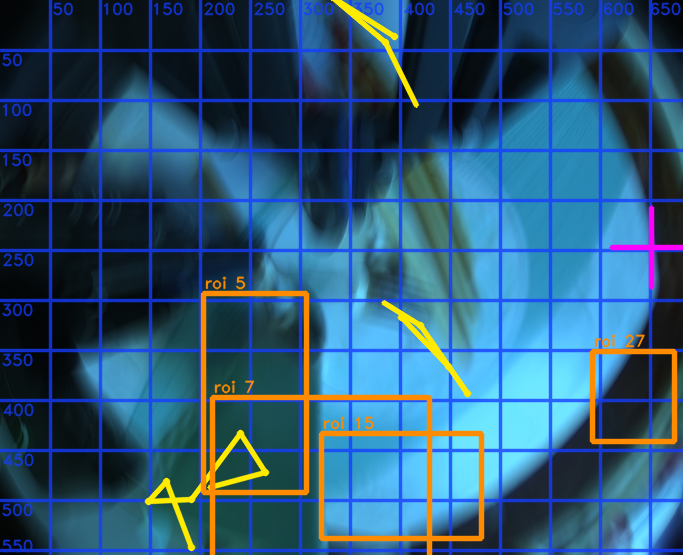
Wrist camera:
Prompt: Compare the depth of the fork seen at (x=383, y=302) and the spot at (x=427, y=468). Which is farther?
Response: The spot at (x=427, y=468).

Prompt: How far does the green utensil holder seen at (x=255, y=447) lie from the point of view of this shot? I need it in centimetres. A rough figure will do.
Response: ~8 cm.

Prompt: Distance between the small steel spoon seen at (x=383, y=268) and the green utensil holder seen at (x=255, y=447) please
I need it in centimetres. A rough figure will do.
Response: ~12 cm.

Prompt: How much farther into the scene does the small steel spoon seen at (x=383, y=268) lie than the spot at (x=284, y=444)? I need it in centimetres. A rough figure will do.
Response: ~7 cm.

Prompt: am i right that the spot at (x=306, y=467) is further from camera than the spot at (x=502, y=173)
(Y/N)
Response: N.

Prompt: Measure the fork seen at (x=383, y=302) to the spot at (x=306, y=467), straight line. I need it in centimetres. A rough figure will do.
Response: ~11 cm.

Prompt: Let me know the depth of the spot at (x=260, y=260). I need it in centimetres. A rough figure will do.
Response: ~14 cm.

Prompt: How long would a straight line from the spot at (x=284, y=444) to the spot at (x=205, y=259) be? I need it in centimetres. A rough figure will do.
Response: ~9 cm.

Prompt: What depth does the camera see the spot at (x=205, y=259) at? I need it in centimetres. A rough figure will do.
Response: ~11 cm.

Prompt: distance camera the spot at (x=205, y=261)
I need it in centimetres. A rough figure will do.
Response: ~11 cm.

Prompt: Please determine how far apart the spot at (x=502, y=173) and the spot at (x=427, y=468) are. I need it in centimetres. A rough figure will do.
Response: ~29 cm.

